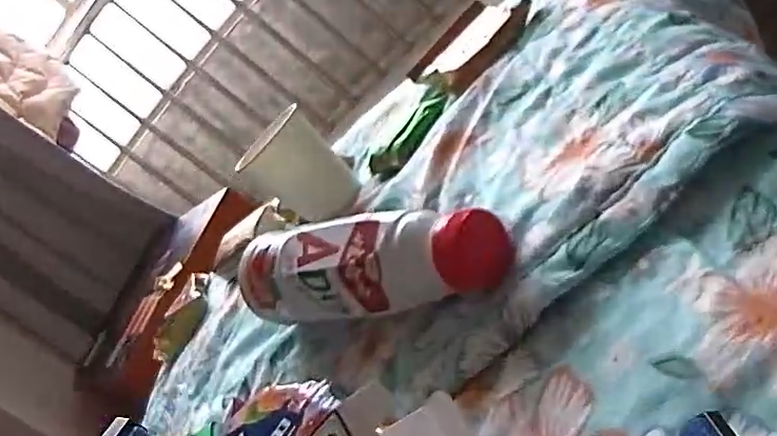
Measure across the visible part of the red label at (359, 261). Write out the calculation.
Physical span ≈ 4.4 cm
Opposite edges: (355, 223), (366, 311)
Apparent span = √((366 - 355)² + (311 - 223)²) = 89 px
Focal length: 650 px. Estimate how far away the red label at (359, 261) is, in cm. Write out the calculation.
Depth = focal length · physical span / apparent span = 650 · 4.4 / 89 = 32.1 cm
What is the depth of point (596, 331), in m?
0.247
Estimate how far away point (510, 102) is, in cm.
38.5
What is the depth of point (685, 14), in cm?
33.5
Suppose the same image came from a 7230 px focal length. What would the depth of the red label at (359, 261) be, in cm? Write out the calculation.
Depth = focal length · physical span / apparent span = 7230 · 4.4 / 89 = 357.4 cm
